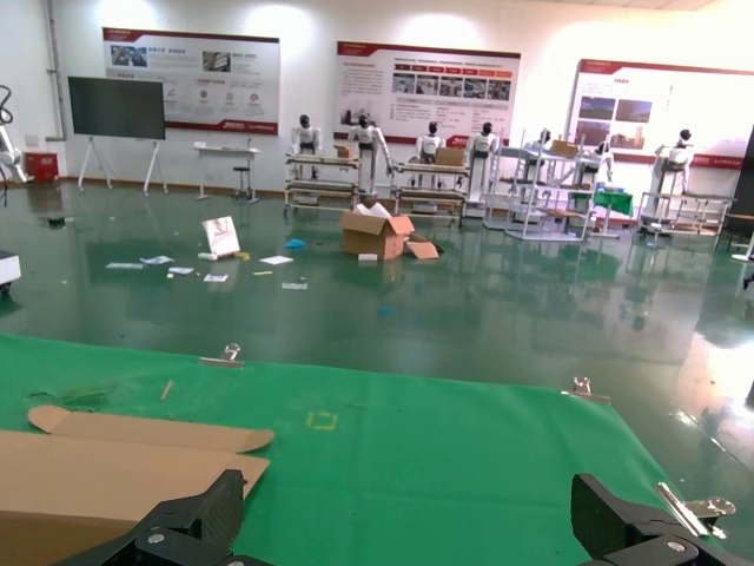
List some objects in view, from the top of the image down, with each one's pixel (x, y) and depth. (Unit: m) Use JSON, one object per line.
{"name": "wall poster board", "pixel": [225, 83], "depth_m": 7.313}
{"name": "wall poster board", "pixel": [402, 89], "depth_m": 7.432}
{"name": "wall poster board", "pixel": [640, 107], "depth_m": 7.314}
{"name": "black display screen", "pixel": [111, 107], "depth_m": 6.894}
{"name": "white humanoid robot", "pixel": [365, 133], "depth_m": 7.098}
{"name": "white humanoid robot", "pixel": [306, 139], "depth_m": 7.093}
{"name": "white humanoid robot", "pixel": [427, 146], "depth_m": 6.821}
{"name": "white humanoid robot", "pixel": [478, 149], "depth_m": 7.074}
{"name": "brown cardboard box", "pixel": [343, 151], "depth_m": 6.644}
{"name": "brown cardboard box", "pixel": [452, 157], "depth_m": 6.777}
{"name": "white humanoid robot", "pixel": [10, 157], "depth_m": 2.568}
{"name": "red box", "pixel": [43, 166], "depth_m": 6.954}
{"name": "black stool", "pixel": [244, 171], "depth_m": 7.690}
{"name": "metal rack", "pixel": [299, 192], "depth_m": 7.145}
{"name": "metal rack", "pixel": [455, 199], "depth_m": 6.840}
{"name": "metal rack", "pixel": [528, 202], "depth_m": 6.949}
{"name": "metal rack", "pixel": [693, 217], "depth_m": 7.300}
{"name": "brown cardboard box", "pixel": [362, 234], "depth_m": 4.383}
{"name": "brown cardboard box", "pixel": [78, 486], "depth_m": 0.433}

